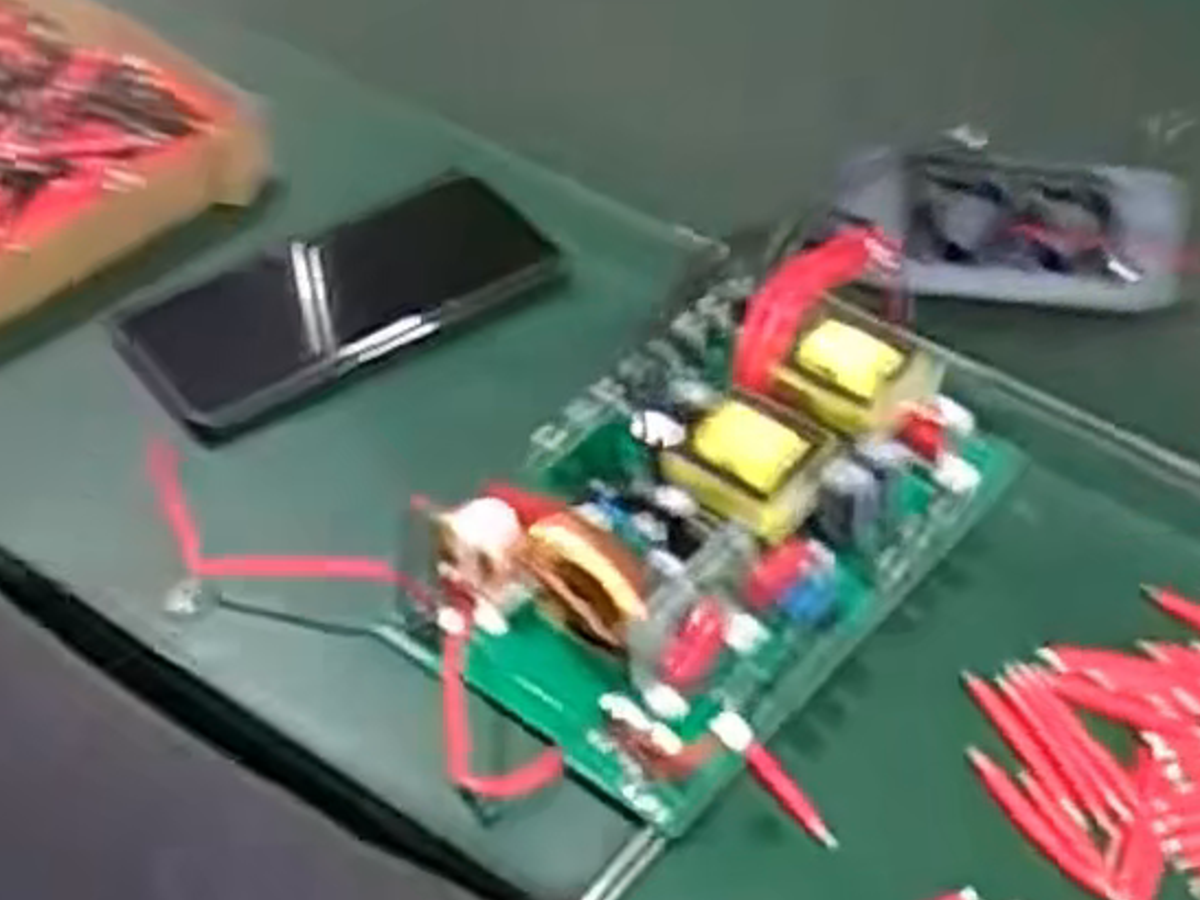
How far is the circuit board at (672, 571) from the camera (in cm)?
52.6
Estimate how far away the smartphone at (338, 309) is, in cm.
60.8
